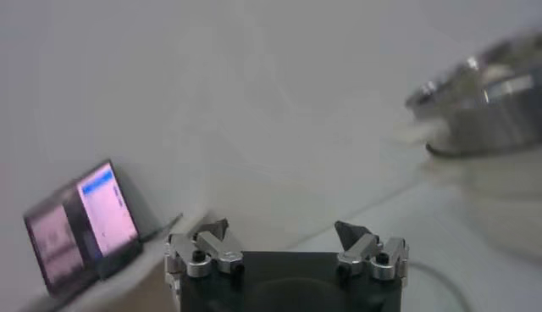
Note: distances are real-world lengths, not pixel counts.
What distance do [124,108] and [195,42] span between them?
0.27 meters

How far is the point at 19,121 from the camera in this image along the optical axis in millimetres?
811

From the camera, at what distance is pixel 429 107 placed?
1.026ft

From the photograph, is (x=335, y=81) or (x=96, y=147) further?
(x=96, y=147)

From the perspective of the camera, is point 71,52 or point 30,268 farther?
point 30,268

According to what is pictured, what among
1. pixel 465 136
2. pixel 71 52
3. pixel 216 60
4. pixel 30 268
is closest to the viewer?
pixel 465 136

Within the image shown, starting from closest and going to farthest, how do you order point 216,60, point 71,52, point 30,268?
point 216,60, point 71,52, point 30,268

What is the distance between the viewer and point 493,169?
11.17 inches

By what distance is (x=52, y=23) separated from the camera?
75.1 cm

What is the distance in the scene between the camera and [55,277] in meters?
0.80

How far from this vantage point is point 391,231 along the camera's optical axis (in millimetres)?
541

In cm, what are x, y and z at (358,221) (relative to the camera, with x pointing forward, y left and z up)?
(65.4, -20.3, -15.1)

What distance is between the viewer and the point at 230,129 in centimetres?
71.5

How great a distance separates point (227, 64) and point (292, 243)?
487 millimetres

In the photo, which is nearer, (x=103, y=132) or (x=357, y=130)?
(x=357, y=130)

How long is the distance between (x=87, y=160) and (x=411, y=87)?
2.902 ft

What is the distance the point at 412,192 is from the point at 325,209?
0.679ft

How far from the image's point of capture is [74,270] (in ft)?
2.55

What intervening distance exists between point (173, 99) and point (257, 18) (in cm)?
29.5

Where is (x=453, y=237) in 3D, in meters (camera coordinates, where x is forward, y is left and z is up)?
(0.430, -0.282, -0.125)

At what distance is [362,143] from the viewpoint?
673 mm

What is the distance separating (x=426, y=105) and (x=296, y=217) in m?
0.47

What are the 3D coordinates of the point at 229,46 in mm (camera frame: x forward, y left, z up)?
(685, 105, 273)
